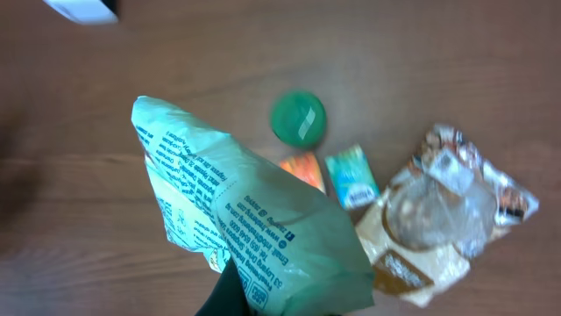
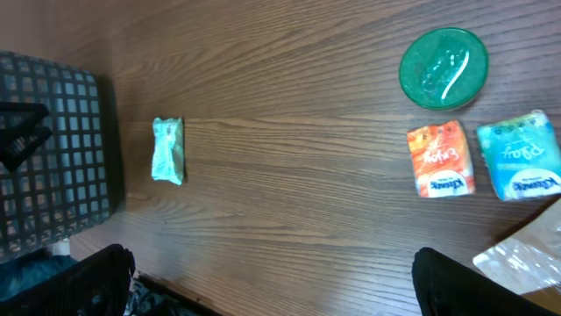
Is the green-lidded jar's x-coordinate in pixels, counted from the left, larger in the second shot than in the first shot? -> yes
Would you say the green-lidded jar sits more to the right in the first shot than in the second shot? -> no
